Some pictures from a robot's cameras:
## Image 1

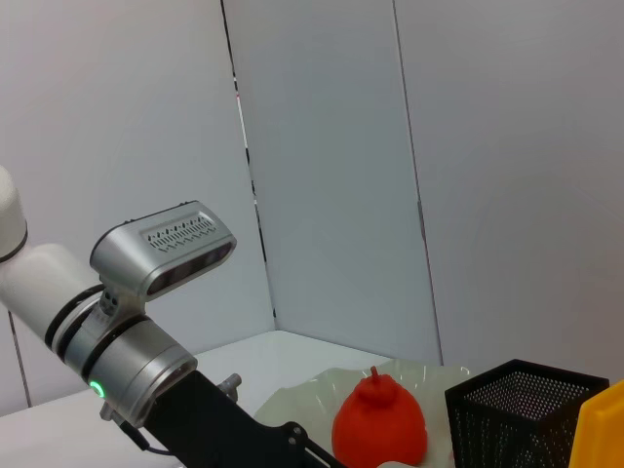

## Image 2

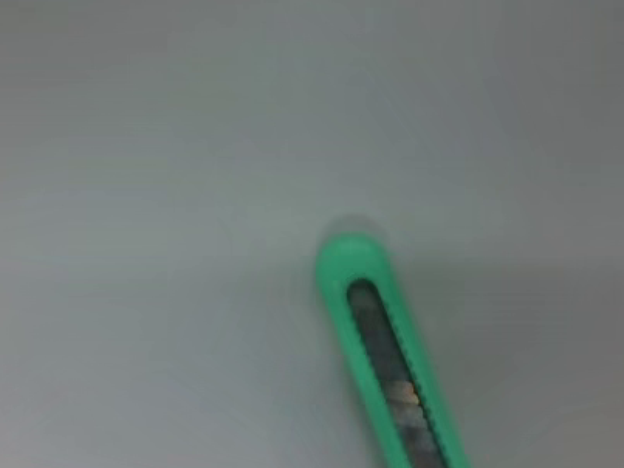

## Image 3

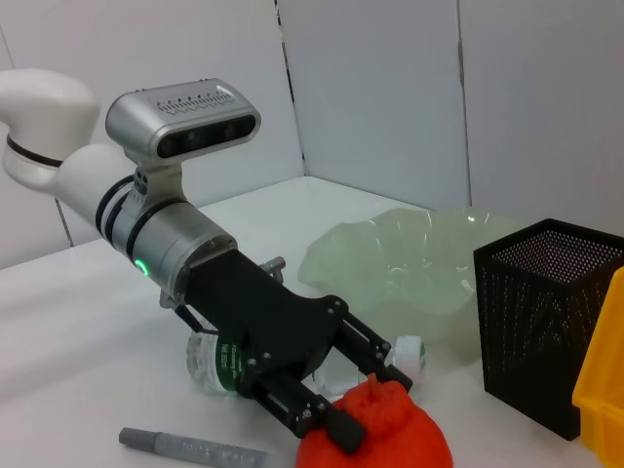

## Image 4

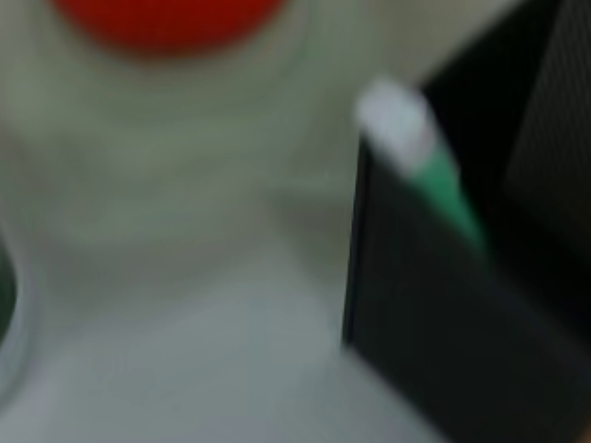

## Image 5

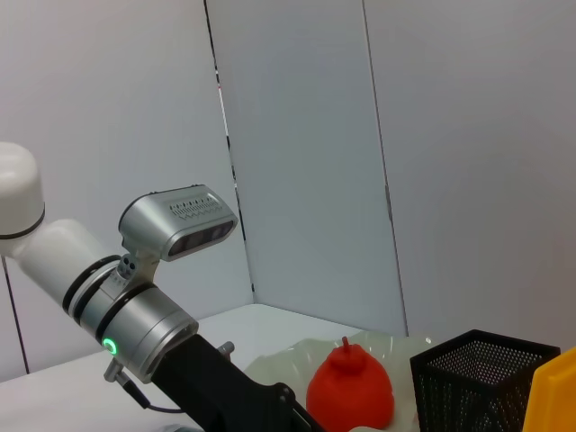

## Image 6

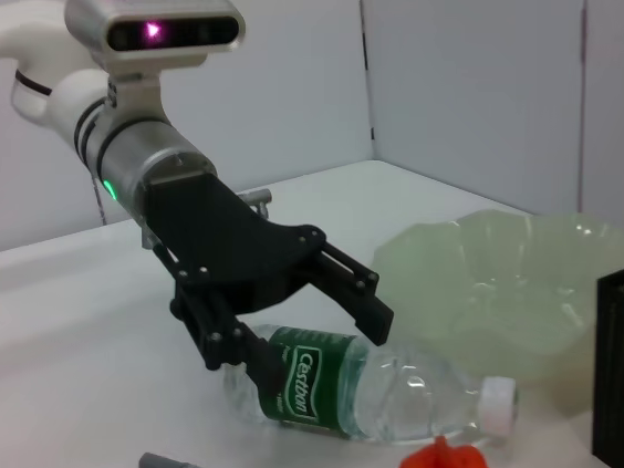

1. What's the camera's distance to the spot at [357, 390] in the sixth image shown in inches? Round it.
16 inches
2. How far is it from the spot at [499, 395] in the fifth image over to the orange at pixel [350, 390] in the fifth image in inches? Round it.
8 inches
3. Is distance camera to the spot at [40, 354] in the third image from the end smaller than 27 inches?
yes
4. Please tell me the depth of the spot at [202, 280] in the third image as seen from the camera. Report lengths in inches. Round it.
15 inches
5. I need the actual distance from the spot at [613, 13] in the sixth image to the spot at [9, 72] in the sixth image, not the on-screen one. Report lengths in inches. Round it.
25 inches
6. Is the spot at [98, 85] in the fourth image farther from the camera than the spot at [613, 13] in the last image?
no
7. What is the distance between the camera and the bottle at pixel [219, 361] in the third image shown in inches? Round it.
17 inches
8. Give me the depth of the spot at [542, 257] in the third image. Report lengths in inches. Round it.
16 inches
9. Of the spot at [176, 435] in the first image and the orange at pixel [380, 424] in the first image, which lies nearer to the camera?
the spot at [176, 435] in the first image
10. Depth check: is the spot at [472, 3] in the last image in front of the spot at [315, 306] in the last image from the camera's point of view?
no
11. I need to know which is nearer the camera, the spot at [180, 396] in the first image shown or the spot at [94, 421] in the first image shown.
the spot at [180, 396] in the first image shown
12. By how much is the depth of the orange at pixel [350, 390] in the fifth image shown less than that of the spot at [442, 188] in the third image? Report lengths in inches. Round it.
10 inches
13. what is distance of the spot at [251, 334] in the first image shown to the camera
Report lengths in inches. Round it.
40 inches
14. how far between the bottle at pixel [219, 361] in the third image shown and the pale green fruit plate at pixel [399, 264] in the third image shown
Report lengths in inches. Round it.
10 inches
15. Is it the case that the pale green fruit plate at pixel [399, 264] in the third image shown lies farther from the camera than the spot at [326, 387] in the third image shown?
yes
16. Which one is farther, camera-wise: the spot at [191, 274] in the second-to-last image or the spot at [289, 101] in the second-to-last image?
the spot at [191, 274] in the second-to-last image
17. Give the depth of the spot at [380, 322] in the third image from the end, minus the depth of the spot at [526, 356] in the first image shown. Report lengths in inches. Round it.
-13 inches
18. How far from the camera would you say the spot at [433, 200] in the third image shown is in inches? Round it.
31 inches
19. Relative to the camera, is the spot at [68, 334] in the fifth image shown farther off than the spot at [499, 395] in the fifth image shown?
yes
